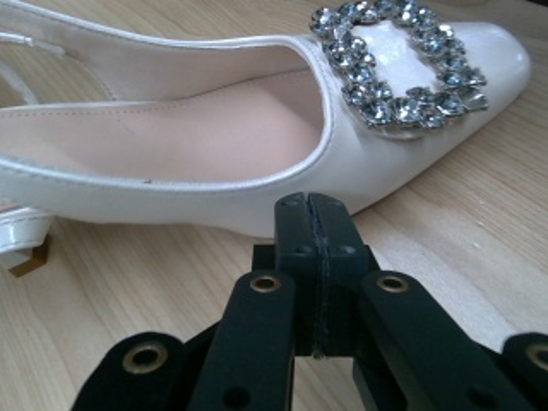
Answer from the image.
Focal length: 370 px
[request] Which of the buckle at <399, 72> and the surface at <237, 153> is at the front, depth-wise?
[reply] the buckle at <399, 72>
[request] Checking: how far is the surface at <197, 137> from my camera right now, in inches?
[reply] 5.6 in
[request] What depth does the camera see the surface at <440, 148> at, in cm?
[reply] 12.4 cm
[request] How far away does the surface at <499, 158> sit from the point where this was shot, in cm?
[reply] 13.0 cm
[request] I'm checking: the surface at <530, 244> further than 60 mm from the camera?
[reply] yes
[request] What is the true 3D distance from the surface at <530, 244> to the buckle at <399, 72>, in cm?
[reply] 6.7 cm
